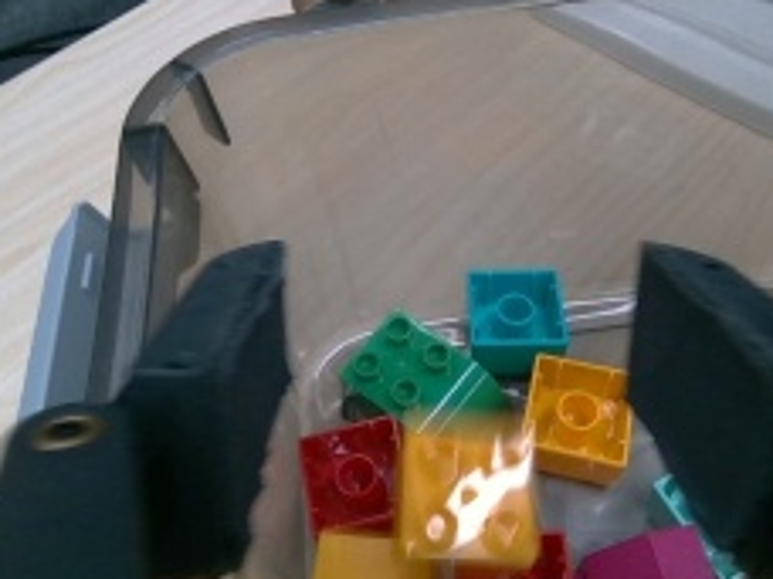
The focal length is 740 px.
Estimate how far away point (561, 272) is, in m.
0.27
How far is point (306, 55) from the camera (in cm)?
18.9
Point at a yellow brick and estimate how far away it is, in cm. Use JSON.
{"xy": [466, 519], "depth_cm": 18.5}
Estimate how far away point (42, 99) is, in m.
0.38
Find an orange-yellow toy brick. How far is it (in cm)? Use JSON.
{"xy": [578, 411], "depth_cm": 23.1}
